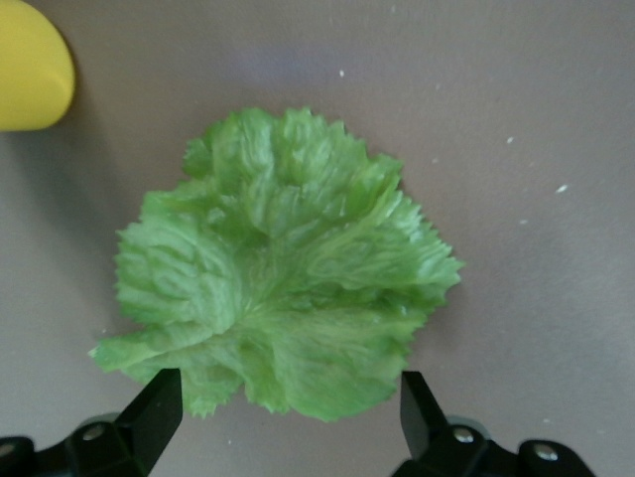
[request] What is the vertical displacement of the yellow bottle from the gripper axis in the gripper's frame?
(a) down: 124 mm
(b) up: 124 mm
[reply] b
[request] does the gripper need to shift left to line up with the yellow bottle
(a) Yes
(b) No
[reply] a
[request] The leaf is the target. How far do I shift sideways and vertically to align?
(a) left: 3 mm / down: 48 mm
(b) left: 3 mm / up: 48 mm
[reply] b
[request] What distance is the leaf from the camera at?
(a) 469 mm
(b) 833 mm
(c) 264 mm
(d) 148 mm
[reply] d
